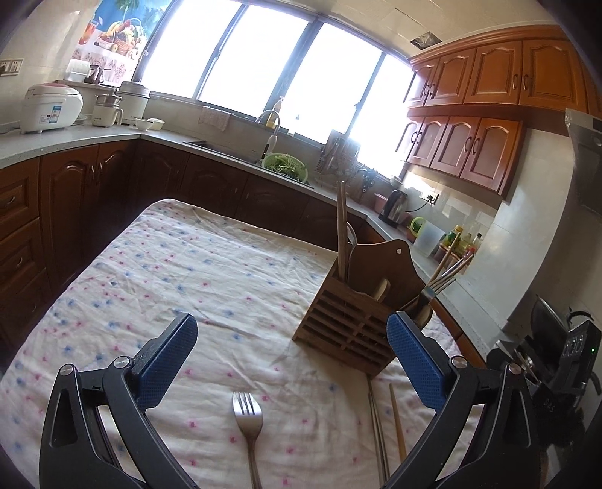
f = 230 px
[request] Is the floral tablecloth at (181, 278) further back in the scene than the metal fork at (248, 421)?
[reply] Yes.
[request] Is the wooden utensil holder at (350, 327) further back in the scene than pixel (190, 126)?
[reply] No.
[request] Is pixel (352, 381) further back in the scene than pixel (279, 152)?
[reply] No.
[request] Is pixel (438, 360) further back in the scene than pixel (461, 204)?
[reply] No.
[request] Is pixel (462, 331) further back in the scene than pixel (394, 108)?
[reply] No.
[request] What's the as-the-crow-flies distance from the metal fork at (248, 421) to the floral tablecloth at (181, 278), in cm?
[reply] 22.9
